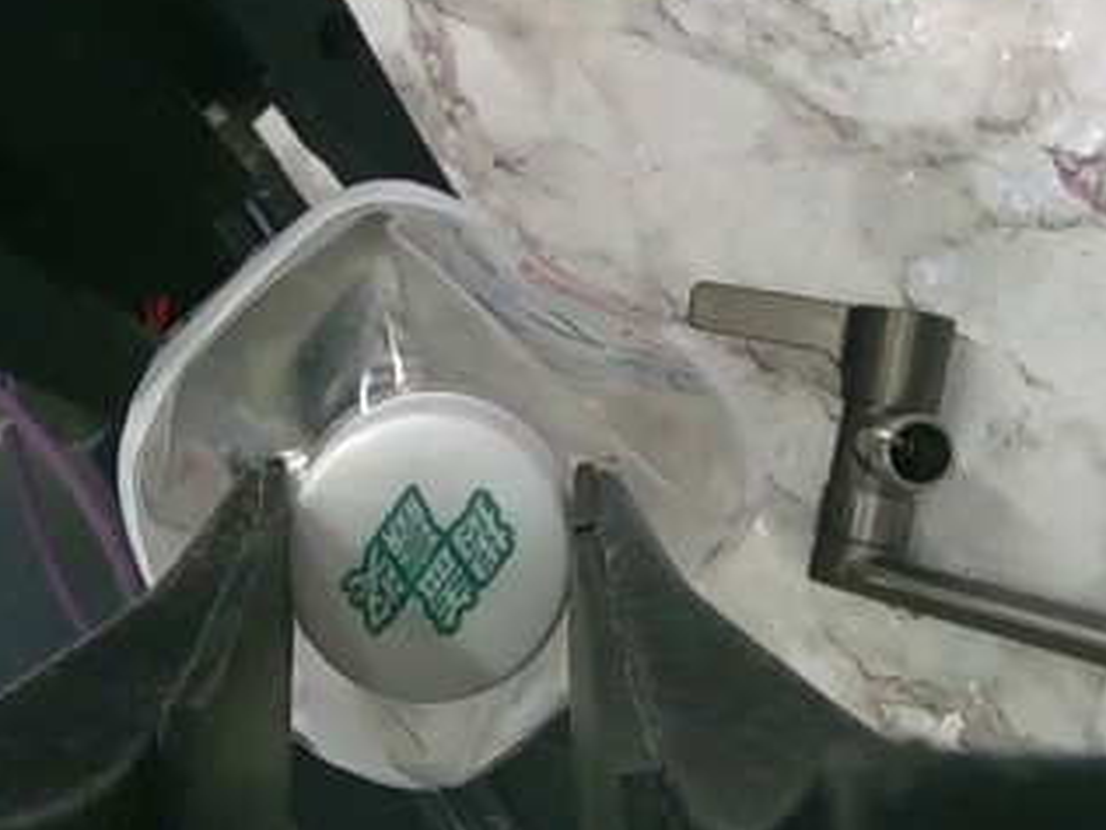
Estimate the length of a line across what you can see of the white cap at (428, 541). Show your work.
Physical span ≈ 3.0 cm
Endpoints: (428, 393), (428, 702)
Span in pixels = 702 - 393 = 309 px
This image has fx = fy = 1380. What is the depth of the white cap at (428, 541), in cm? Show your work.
Distance = focal length * physical span / span in pixels = 1380 * 3.0 / 309 = 13.4 cm
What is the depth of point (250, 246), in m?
0.280
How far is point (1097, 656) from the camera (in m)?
0.359
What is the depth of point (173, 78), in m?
0.236
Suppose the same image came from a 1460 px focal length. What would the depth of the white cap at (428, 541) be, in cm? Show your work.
Distance = focal length * physical span / span in pixels = 1460 * 3.0 / 309 = 14.2 cm
